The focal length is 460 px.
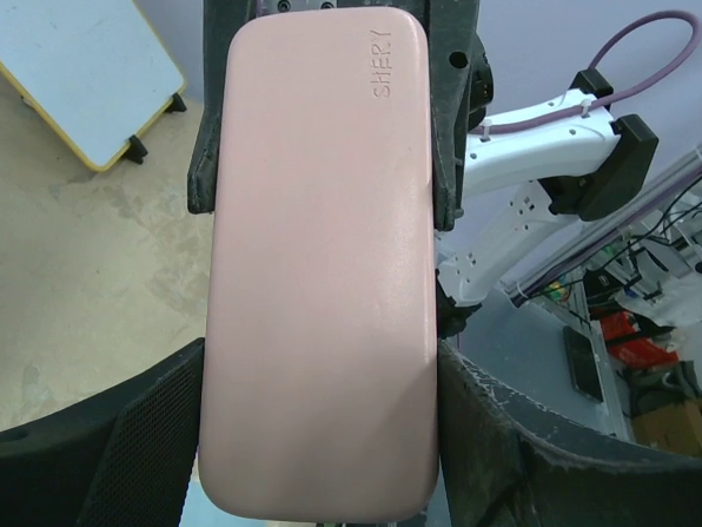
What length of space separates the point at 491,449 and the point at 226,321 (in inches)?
2.93

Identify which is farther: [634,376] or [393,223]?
[634,376]

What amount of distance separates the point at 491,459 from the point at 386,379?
3.5 centimetres

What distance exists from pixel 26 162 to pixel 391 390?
0.629 m

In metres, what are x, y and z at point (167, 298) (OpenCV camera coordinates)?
(-0.225, 0.044, 0.560)

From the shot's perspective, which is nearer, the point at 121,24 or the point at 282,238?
the point at 282,238

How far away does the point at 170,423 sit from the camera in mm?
108

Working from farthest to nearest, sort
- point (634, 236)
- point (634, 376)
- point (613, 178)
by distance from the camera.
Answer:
point (634, 376)
point (634, 236)
point (613, 178)

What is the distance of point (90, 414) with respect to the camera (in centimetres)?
8.4

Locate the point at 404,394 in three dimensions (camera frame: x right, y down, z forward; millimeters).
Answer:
(14, 34, 117)

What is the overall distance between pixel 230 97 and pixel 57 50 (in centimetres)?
58.1

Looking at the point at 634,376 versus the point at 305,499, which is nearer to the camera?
the point at 305,499

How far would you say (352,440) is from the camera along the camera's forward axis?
116 mm

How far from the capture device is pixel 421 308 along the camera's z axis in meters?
0.123

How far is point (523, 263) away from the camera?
956mm

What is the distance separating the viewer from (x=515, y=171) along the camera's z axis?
0.389 meters

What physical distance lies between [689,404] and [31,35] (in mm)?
2821

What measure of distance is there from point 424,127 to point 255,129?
49mm

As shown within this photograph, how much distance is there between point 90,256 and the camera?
53.7cm

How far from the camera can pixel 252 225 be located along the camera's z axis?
129mm

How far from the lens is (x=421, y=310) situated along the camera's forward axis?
123 millimetres

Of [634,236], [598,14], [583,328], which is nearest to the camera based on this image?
[598,14]

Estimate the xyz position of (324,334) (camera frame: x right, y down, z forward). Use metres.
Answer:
(-0.007, 0.019, 0.122)
